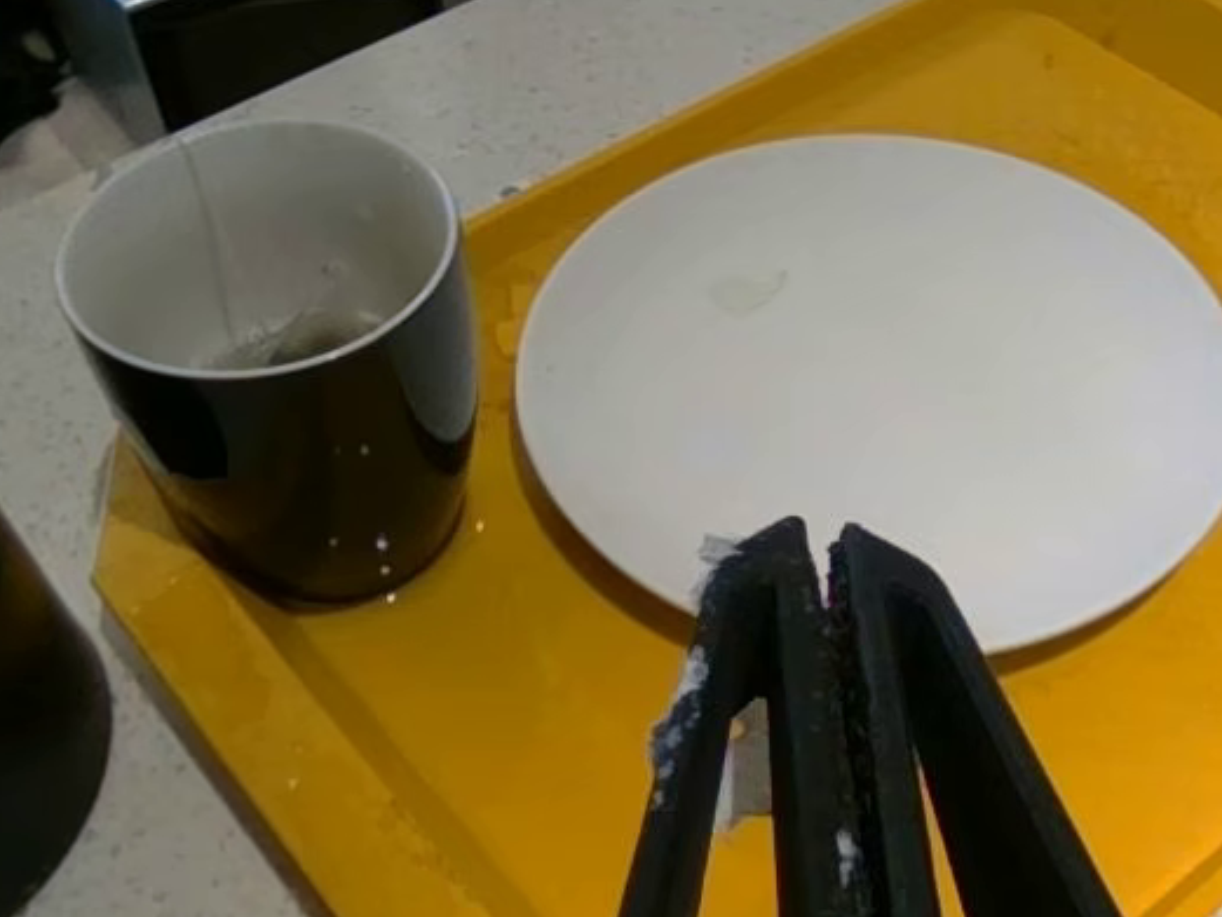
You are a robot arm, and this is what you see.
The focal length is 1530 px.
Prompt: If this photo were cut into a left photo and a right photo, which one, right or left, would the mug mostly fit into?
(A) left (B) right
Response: (A) left

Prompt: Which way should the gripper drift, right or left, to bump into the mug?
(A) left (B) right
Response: (A) left

